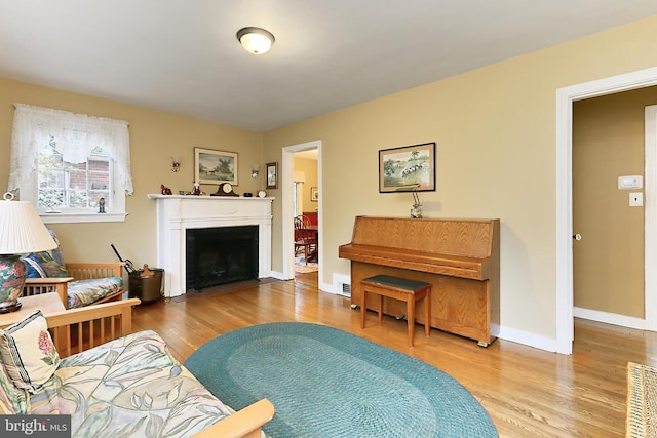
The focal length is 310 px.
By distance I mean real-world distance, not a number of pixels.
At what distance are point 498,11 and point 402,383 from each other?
2.53m

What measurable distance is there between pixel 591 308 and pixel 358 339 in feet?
8.05

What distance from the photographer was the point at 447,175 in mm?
3146

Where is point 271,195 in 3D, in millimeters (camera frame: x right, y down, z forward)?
(-958, -397, 5230)

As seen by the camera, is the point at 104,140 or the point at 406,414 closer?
the point at 406,414

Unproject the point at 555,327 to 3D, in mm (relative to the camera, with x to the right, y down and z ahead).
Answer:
(1840, 881, 2518)

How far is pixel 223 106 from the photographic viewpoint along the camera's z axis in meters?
3.94

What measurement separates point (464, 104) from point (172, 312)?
12.4 feet

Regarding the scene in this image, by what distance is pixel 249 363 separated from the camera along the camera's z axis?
2303mm

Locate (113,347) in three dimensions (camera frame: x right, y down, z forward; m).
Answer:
(-1.11, 0.66, 1.61)

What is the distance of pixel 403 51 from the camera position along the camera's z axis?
2586 mm

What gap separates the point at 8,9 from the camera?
2.01 meters

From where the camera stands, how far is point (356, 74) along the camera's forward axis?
119 inches

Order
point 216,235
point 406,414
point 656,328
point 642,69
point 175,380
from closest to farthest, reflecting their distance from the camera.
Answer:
point 175,380 < point 406,414 < point 642,69 < point 656,328 < point 216,235

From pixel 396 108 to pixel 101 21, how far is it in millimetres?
2731

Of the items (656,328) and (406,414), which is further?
(656,328)

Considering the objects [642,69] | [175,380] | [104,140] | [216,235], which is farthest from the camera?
[216,235]

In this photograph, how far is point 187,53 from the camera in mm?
2586

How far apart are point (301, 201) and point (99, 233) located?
200 inches

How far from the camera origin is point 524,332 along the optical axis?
2.67 m

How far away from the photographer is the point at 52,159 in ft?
11.4

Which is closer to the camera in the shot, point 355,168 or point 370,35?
point 370,35

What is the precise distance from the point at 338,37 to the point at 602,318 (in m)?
3.63
